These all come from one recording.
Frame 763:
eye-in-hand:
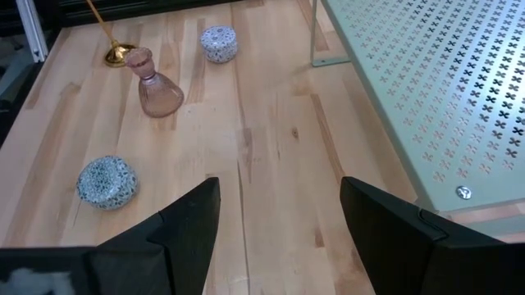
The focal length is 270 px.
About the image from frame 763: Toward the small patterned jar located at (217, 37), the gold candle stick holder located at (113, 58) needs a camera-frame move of 20.5 centimeters to the right, 1.7 centimeters up and 5.4 centimeters back.
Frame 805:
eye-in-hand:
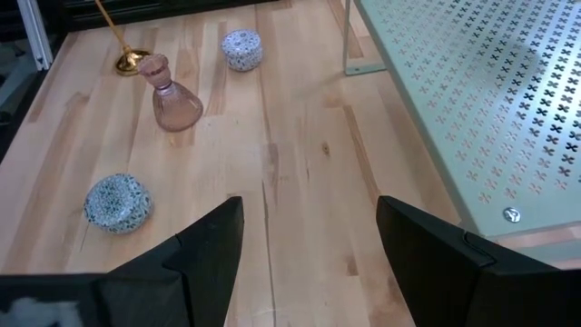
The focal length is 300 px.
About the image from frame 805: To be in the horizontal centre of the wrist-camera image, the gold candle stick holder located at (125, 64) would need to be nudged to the right.
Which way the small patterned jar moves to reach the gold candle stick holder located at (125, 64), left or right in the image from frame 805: left.
